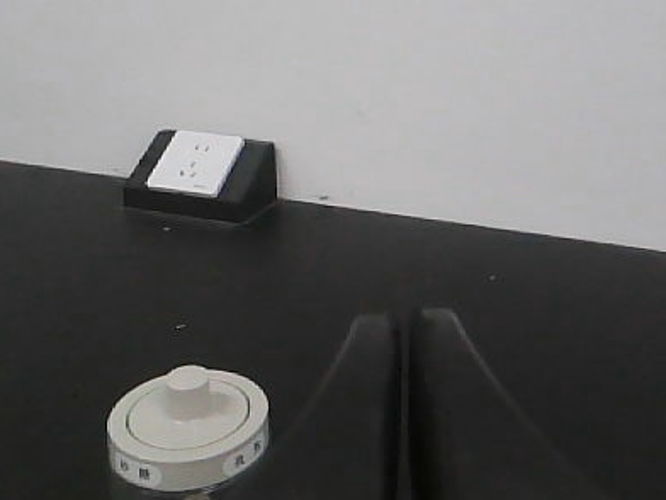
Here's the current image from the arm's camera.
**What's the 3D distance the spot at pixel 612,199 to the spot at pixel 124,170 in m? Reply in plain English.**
The estimated distance from the spot at pixel 124,170 to the spot at pixel 612,199 is 0.59 meters.

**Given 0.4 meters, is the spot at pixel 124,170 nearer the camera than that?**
No.

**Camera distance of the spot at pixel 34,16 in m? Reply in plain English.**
The range from the camera to the spot at pixel 34,16 is 1.02 meters.

